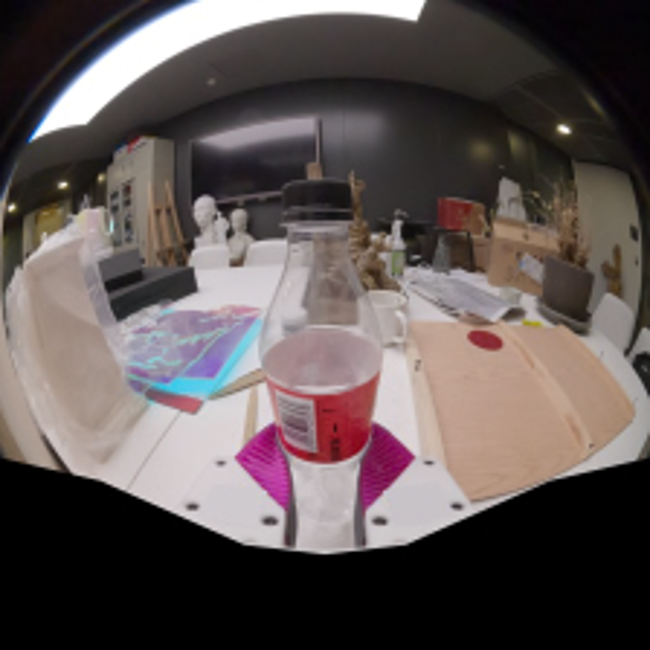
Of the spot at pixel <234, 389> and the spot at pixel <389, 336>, the spot at pixel <389, 336> is higher.
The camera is 24.9 cm above the table.
